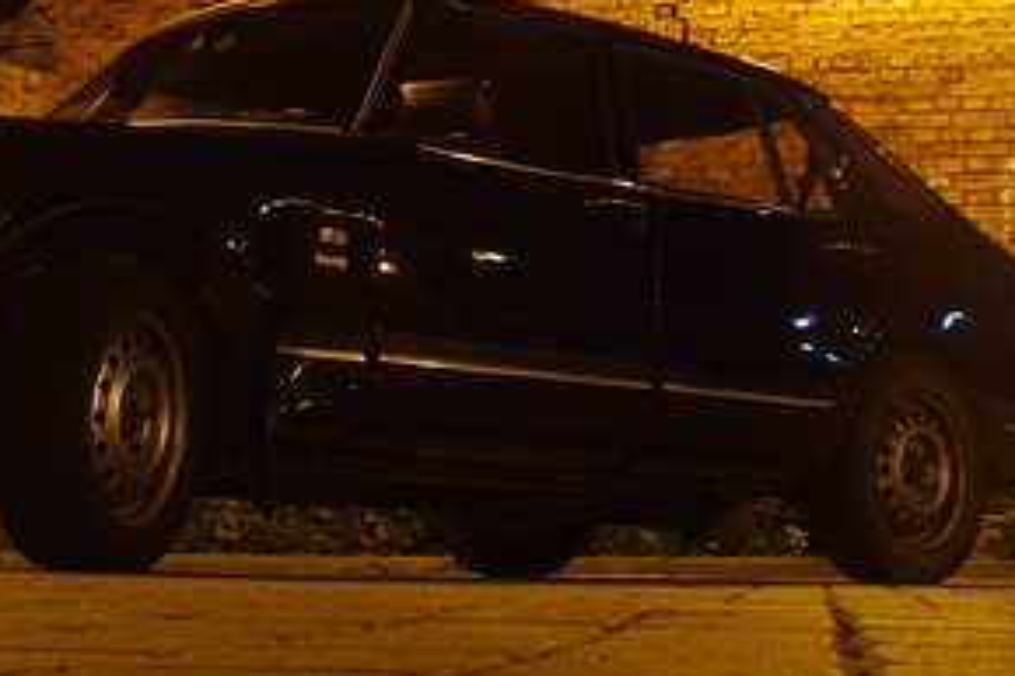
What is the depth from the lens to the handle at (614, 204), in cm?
462.4
